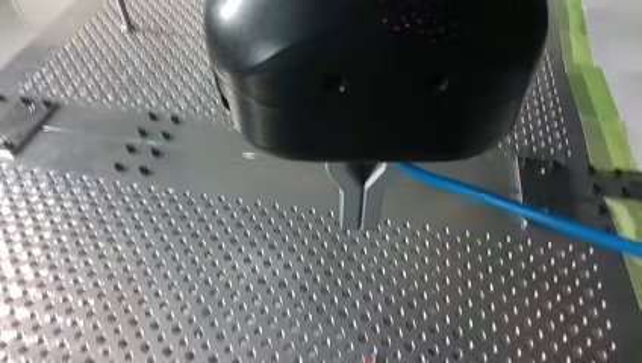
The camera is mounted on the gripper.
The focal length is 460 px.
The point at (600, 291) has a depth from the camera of 0.427 metres.
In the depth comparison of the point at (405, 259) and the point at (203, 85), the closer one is the point at (405, 259).
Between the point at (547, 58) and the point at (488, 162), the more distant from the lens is the point at (547, 58).
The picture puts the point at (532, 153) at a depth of 0.545 metres.
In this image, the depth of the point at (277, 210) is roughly 0.486 metres.
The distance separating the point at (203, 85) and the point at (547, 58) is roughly 0.492 metres.
